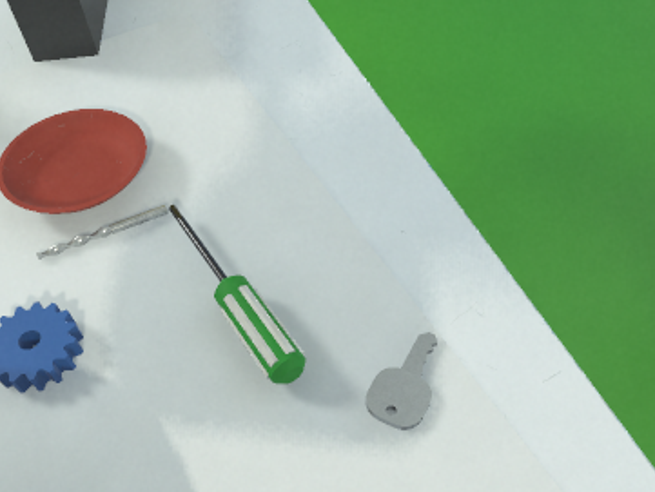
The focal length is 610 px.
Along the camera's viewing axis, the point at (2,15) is 41 cm out.
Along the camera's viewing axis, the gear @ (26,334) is 24 cm out.
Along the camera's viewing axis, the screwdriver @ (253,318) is 23 cm out.
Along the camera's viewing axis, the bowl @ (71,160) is 31 cm out.
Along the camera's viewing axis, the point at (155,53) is 38 cm out.
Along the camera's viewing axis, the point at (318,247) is 28 cm out.
